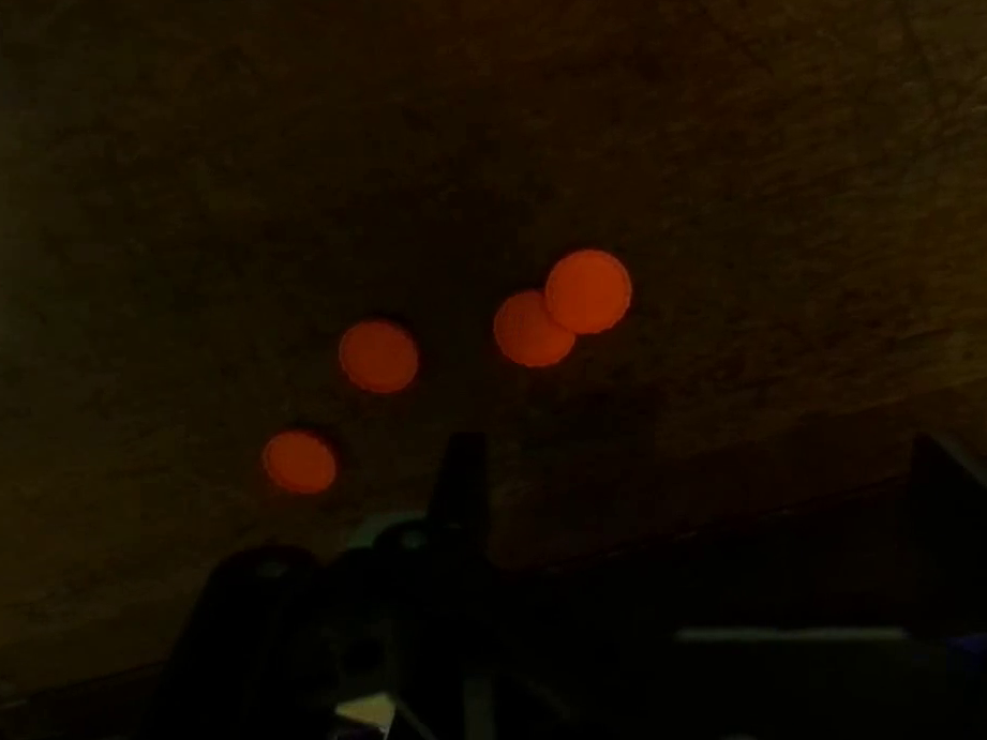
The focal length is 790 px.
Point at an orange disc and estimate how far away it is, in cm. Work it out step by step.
Position in the image: (535, 342)
Edge pixels: (504, 301), (554, 363)
Span in pixels = √((554 − 504)² + (363 − 301)²) = 80 px
Actual span ≈ 3.2 cm
Depth = focal length × actual span ÷ span in pixels = 790 × 3.2 ÷ 80 = 31.6 cm
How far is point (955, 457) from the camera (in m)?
0.14
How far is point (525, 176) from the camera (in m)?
0.27
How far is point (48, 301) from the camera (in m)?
0.32
